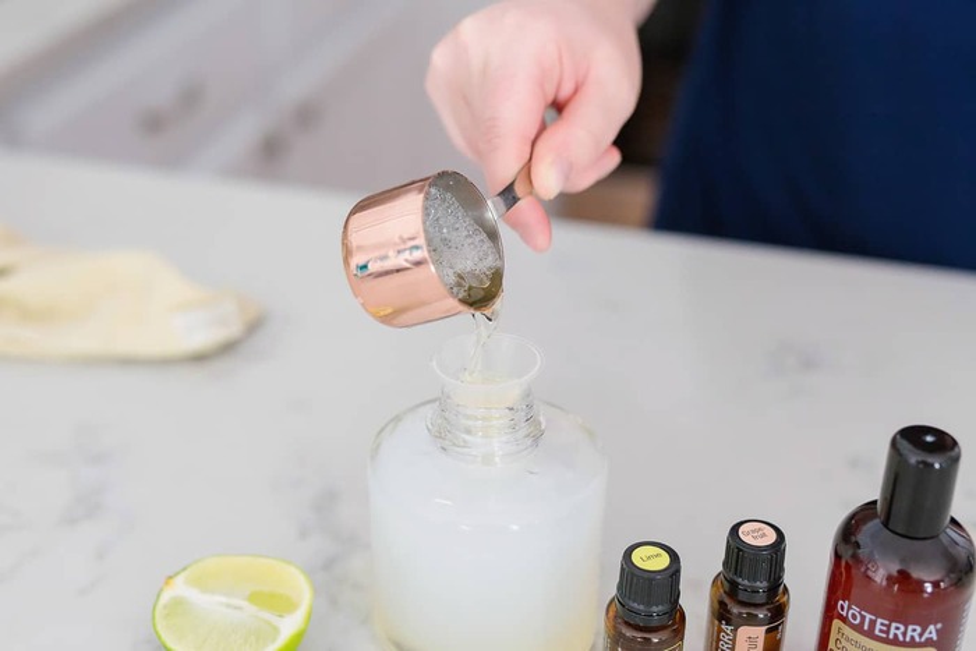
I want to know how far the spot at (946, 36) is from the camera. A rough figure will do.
92 centimeters
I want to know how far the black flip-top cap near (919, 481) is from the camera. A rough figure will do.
59 centimeters
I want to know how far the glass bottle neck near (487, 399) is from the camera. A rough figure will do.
64 centimeters
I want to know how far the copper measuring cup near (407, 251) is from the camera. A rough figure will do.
61 centimeters
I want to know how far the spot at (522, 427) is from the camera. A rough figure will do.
65 centimeters
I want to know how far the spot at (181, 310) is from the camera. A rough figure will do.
84 centimeters
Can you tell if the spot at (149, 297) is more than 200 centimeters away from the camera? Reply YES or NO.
NO
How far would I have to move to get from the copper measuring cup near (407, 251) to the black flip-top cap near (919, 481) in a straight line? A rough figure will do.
18 centimeters
